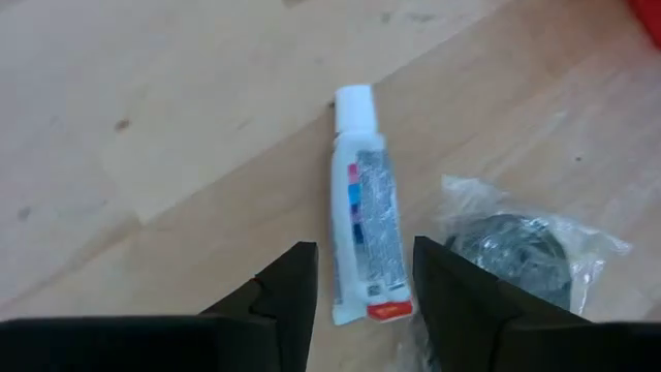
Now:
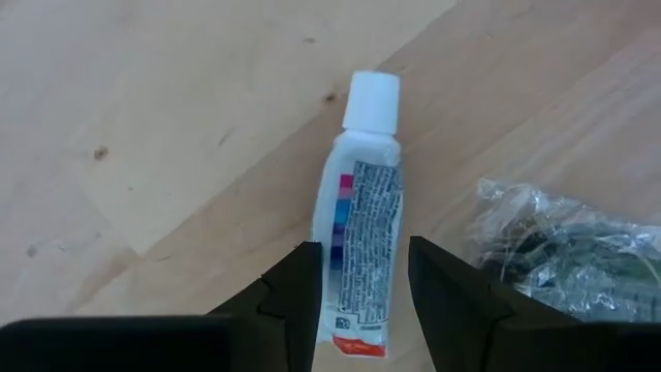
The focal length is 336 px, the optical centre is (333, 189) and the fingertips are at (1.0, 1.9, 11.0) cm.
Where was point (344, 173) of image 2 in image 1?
[349, 163]
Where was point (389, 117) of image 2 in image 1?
[370, 117]
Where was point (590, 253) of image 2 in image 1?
[520, 234]
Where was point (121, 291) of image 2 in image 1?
[120, 257]
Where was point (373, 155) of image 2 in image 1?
[368, 145]
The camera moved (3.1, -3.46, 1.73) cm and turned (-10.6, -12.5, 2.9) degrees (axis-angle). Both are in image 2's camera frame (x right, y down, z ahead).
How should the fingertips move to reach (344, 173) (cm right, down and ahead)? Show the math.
In image 1: (349, 163)
Lens distortion: small
With the camera's turn undone = (349, 163) rotated by (10.6, 12.5, -2.9) degrees = (423, 94)
Shift in x = 423 - 344 = 79 px
Pixels from centre = 423 - 333 = 90 px
Depth = (focal length * move right - pixels from centre * move ahead) / shift = (336 * 3.1 - 90 * 1.73) / 79 = (1041.6 - 155.7) / 79 = 885.9 / 79 = 11.2 cm
Right of the camera = (x - centre x) * depth / focal length = (344 - 333) * 11.2 / 336 = 0.4 cm
Down from the camera = (y - centre y) * depth / focal length = (173 - 189) * 11.2 / 336 = -0.5 cm
Offset = (right, down, depth) - fingertips = (0.4, -0.5, 11.2) - (1.0, 1.9, 11.0) = (-0.6, -2.4, 0.2) cm
Is that point where the fingertips would close? no
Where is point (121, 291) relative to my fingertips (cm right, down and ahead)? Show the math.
In image 1: (120, 257)
Lens distortion: small
With the camera's turn undone = (120, 257) rotated by (10.6, 12.5, -2.9) degrees = (216, 198)
Shift in x = 216 - 121 = 95 px
Pixels from centre = 216 - 333 = -117 px
Depth = (focal length * move right - pixels from centre * move ahead) / shift = (336 * 3.1 - (-117) * 1.73) / 95 = (1041.6 - (-202.41)) / 95 = 1244.01 / 95 = 13.1 cm
Right of the camera = (x - centre x) * depth / focal length = (121 - 333) * 13.1 / 336 = -8.3 cm
Down from the camera = (y - centre y) * depth / focal length = (291 - 189) * 13.1 / 336 = 4.0 cm
Offset = (right, down, depth) - fingertips = (-8.3, 4.0, 13.1) - (1.0, 1.9, 11.0) = (-9.3, 2.1, 2.1) cm
Is that point where the fingertips would close? no
